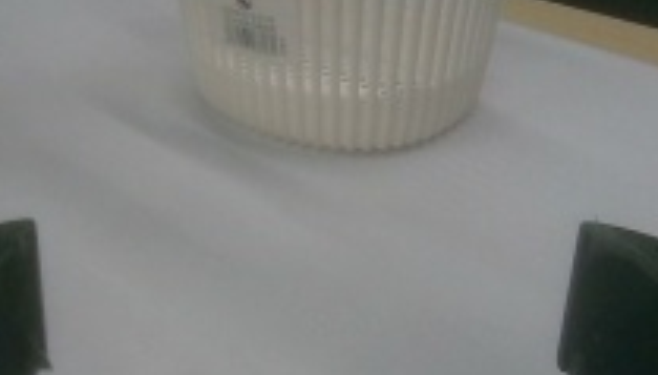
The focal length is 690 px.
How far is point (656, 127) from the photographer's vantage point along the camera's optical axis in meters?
0.357

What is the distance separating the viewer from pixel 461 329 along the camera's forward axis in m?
0.249

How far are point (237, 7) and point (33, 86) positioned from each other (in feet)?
0.515

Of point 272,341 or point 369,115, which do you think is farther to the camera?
point 369,115

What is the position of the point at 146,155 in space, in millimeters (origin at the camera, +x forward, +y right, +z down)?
(326, -89, -15)

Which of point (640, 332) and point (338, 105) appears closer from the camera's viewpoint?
point (640, 332)

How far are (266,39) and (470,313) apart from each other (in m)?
0.142

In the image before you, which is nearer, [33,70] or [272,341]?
[272,341]

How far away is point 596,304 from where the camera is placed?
0.098 m

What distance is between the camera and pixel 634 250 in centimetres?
9.3

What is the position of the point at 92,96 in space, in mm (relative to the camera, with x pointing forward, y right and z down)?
(369, -132, -51)

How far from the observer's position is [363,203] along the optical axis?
30.3cm

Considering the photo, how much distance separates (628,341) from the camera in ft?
0.302

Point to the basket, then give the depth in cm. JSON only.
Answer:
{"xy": [344, 7], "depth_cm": 28.8}

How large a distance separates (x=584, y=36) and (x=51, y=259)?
36.5 cm

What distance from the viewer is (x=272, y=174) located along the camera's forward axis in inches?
12.52

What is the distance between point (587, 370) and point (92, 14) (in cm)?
43.2

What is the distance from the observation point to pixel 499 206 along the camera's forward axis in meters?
0.304
